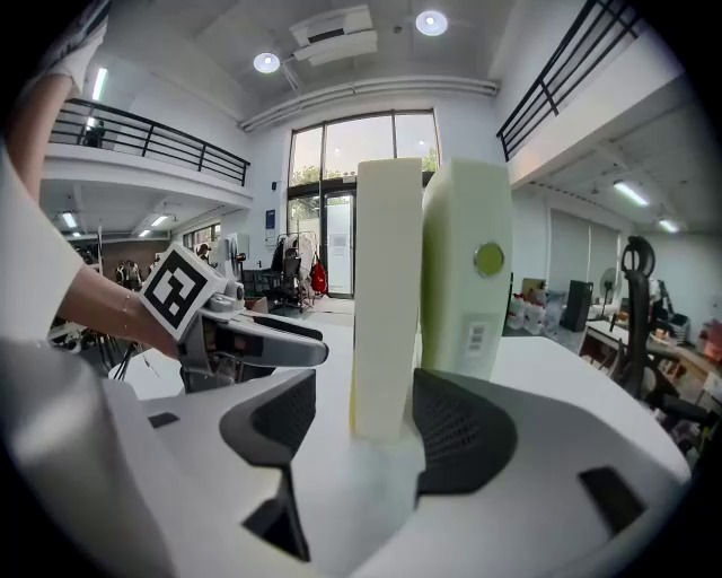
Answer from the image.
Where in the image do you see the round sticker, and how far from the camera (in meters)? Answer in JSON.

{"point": [490, 259], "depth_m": 0.12}

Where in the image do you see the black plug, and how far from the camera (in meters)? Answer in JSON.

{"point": null, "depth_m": null}

